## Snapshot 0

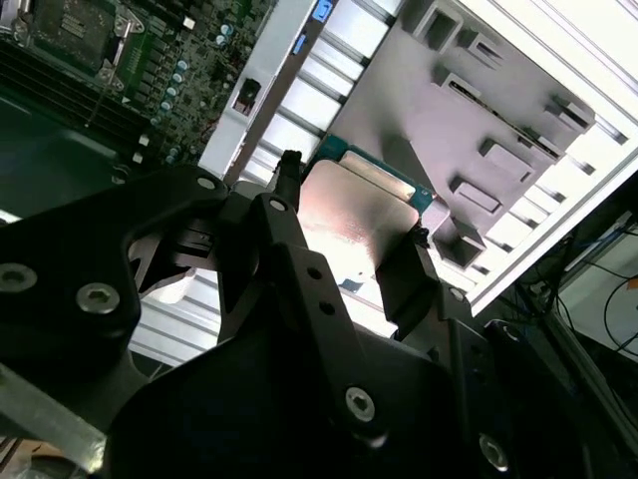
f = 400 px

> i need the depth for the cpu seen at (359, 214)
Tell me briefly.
Looks like 141 mm.
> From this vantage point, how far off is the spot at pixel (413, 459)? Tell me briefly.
I'd say 64 mm.
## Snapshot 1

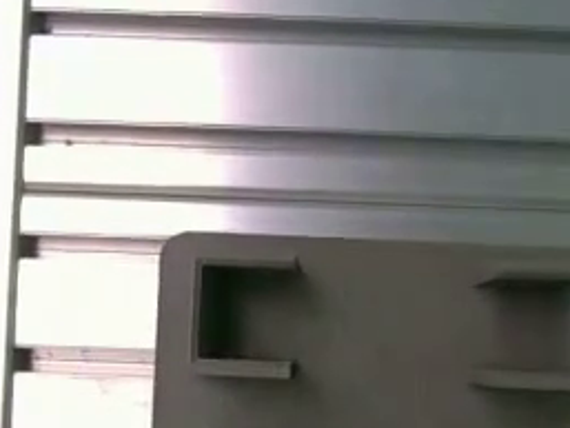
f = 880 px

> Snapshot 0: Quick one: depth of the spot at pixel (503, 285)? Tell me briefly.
The depth is 504 mm.
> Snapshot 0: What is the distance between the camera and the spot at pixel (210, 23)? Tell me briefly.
That's 329 mm.
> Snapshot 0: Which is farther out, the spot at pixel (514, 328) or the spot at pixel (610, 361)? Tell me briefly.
The spot at pixel (610, 361), I'd say.
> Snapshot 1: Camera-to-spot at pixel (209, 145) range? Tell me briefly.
The spot at pixel (209, 145) sits about 319 mm away.
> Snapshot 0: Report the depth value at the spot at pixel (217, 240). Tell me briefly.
Depth: 104 mm.
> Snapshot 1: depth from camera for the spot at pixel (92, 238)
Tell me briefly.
Roughly 316 mm from the viewpoint.
